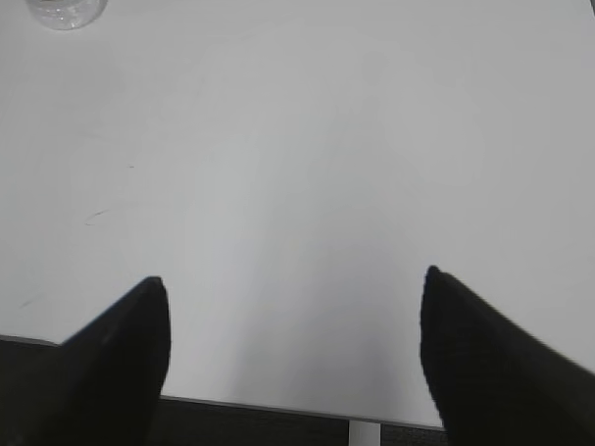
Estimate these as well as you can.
> How far does the point at column 501, row 412 lie from the point of view of this shot? [cm] Digits only.
8.1
> Could you estimate how far the point at column 349, row 334 is from the camera? [cm] Digits only.
32.3
> Depth-wise, which is further back, the point at column 168, row 44 or the point at column 151, row 315?
point at column 168, row 44
